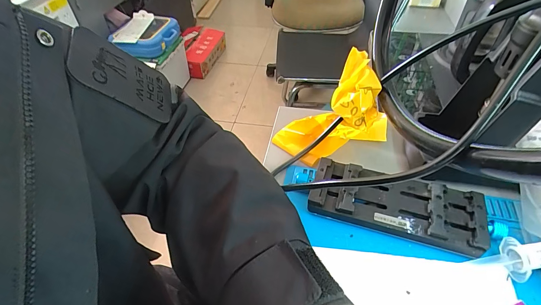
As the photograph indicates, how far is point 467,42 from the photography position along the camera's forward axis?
1.421ft

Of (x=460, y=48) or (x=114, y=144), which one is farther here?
(x=460, y=48)

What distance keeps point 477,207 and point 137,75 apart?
0.321m

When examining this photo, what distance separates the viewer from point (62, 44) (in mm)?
212

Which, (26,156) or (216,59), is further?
(216,59)

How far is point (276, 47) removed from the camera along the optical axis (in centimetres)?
154.1

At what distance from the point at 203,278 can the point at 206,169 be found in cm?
8.3

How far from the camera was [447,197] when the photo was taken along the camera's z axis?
0.931ft

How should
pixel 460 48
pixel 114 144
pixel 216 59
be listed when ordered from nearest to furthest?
pixel 114 144, pixel 460 48, pixel 216 59

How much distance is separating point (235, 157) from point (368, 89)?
0.469 feet

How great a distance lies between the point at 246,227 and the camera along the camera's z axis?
206mm

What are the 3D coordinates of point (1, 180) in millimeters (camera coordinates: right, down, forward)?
(-139, 15, 158)

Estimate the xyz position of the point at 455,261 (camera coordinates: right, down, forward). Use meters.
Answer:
(0.155, 0.091, 0.254)

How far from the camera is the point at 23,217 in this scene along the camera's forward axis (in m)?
0.164

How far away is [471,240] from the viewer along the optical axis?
0.828 ft

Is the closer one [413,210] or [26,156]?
[26,156]

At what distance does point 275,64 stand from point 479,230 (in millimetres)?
1501

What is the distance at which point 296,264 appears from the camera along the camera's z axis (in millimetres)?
177

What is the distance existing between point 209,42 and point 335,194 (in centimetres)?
164.1

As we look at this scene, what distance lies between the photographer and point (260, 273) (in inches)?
7.09

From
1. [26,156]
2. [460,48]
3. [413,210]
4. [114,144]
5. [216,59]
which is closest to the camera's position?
[26,156]

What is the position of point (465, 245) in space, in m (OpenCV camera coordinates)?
(0.163, 0.077, 0.254)

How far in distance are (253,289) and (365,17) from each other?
1432 mm
